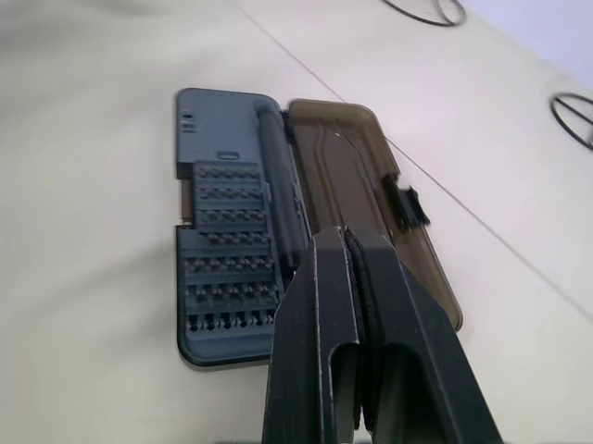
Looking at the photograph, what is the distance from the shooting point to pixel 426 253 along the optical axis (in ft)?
0.868

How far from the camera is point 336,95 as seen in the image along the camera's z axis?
37.5 centimetres

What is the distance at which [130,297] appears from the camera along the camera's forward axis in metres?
0.199

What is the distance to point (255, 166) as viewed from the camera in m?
0.243

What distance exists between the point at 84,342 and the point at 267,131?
0.575 feet

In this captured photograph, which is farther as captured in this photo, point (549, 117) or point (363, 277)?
point (549, 117)

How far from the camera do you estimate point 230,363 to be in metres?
0.181

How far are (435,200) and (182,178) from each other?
214 millimetres

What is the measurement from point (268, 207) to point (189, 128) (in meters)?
0.090

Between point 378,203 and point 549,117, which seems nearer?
point 378,203

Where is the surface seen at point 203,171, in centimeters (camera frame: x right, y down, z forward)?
(-5.7, -3.2, 23.5)

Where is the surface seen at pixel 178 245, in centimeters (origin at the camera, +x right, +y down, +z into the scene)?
(-6.4, 1.3, 20.6)

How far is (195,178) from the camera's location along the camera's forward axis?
0.229 metres

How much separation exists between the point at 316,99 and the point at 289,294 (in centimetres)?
28.6

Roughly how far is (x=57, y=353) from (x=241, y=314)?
9.1cm

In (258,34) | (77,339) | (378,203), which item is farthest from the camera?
(258,34)

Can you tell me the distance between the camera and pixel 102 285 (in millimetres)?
199

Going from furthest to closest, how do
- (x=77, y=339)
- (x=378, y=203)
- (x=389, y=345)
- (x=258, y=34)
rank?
(x=258, y=34) → (x=378, y=203) → (x=77, y=339) → (x=389, y=345)

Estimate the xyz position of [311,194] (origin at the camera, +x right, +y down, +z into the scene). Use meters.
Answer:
(0.013, -0.018, 0.248)

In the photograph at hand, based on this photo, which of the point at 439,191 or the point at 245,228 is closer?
the point at 245,228

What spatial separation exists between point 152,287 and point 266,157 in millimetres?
110

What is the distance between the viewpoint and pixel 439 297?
252mm

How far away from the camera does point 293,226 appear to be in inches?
8.81
